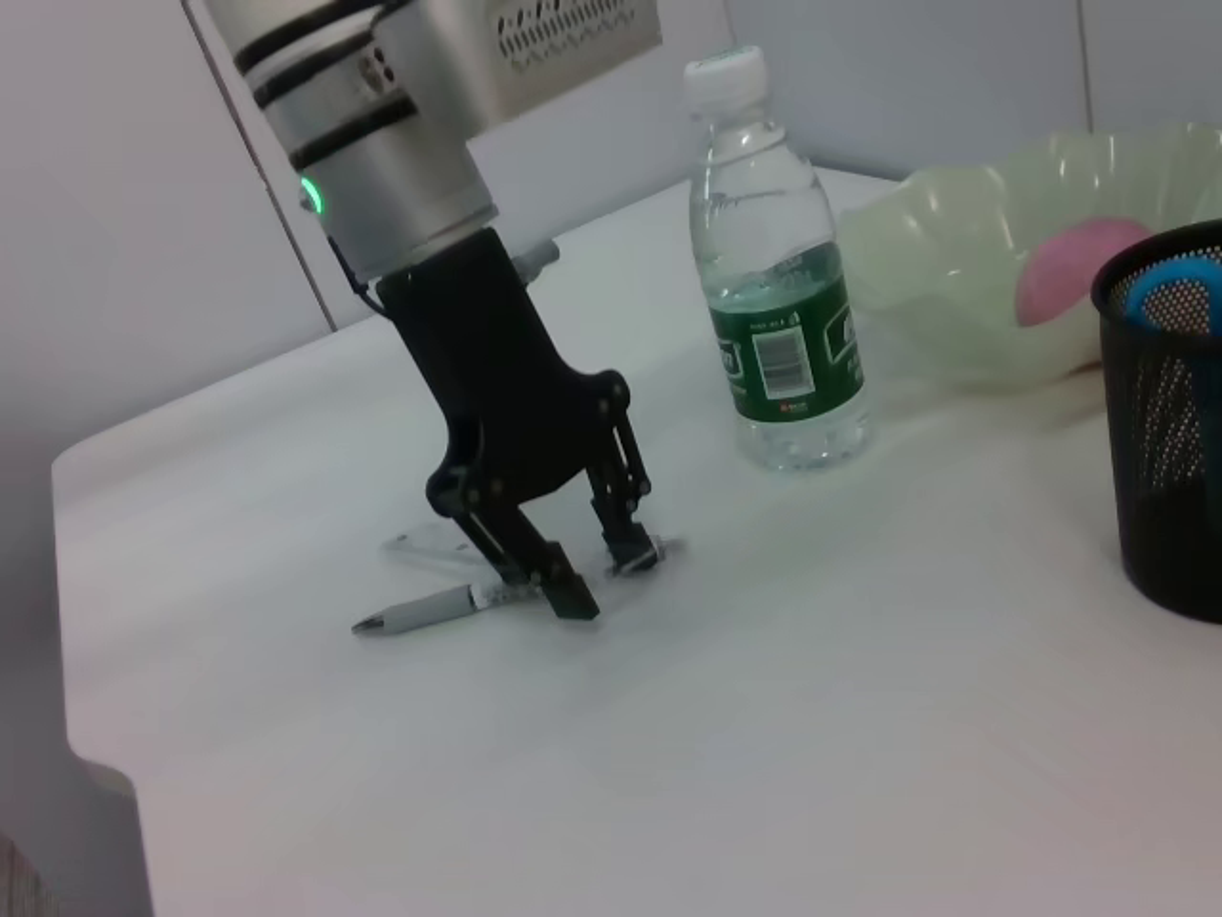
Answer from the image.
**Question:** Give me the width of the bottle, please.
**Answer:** 58 millimeters

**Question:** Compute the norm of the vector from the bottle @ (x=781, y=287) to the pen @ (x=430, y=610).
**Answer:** 201 millimeters or so.

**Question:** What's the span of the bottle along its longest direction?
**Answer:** Maybe 179 millimeters.

